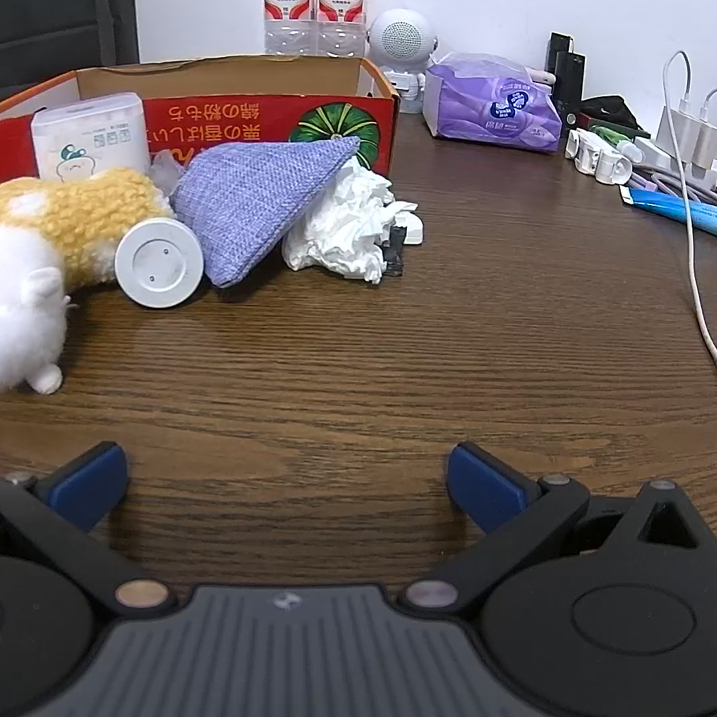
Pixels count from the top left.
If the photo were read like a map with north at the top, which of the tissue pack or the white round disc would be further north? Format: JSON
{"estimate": "the tissue pack"}
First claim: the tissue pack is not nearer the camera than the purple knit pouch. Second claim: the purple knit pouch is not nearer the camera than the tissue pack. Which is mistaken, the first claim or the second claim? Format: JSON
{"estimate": "the second claim"}
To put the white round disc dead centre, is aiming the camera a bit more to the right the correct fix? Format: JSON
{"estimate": "no"}
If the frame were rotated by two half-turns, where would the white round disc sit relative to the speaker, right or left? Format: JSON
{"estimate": "left"}
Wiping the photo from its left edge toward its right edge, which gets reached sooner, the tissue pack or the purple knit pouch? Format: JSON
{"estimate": "the purple knit pouch"}
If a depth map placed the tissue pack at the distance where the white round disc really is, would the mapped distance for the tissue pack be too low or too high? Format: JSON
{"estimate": "too low"}
